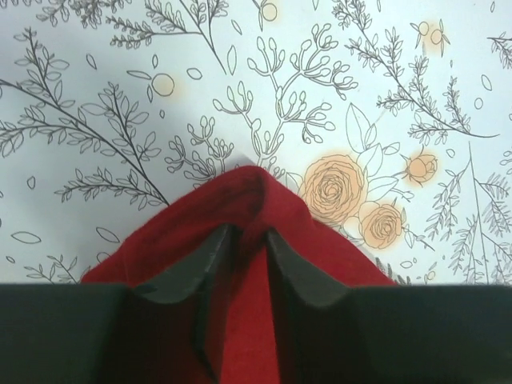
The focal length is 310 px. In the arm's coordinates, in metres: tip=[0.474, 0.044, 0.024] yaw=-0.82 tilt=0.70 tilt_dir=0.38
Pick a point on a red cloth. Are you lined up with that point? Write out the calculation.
Red cloth: at (246, 198)
Where the gripper would land if it went straight down: (246, 232)
Error right in the image ≈ 0.001 m
Error up in the image ≈ 0.017 m
Image right, in the arm's axes = (cos(yaw), sin(yaw)) = (cos(-0.82), sin(-0.82)) = (0.682, -0.731)
Image up, in the arm's axes = (-sin(yaw), cos(yaw)) = (0.731, 0.682)
Move = error right × image right + error up × image up = 0.001 × (0.682, -0.731) + 0.017 × (0.731, 0.682) = (0.013, 0.011) m
Goal = tip + move = (0.474, 0.044) + (0.013, 0.011) = (0.487, 0.055) m
Distance to move = √(0.013² + 0.011²) = 0.017 m
Lined up (within 0.02 m)? 0.017 < 0.02, so yes
